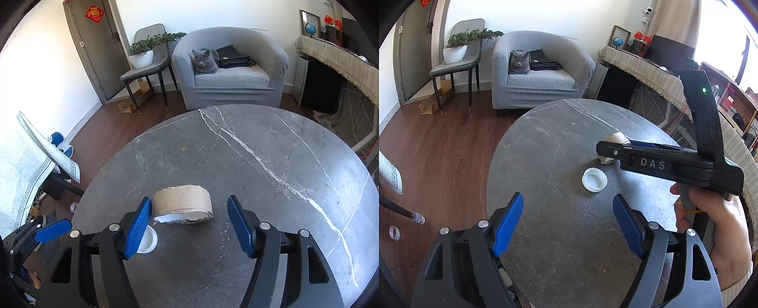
### closer one? the lid at (x=594, y=179) / pixel (x=618, y=38)
lid at (x=594, y=179)

### Is the camera closer to the roll at (x=616, y=139) than to pixel (x=629, y=45)? (Y/N)
Y

### Determine whether pixel (x=630, y=234) is positioned farther from the camera than pixel (x=564, y=32). (Y/N)
N

### More than 7.4cm between the camera and pixel (x=554, y=195)? (Y/N)
Y

### I want to know how far the roll at (x=616, y=139) is from pixel (x=626, y=119). (in cm) No need to be exact.
19

### what is distance of pixel (x=626, y=119) to the camera
(in cm) No need to be exact.
34

### What's the z-distance of pixel (x=592, y=41) from the camera (cm)? No need to be exact.
120

### Roughly how far is pixel (x=629, y=45) from the lid at (x=594, y=179) in the actual scene (cm)? No need to be exact.
182

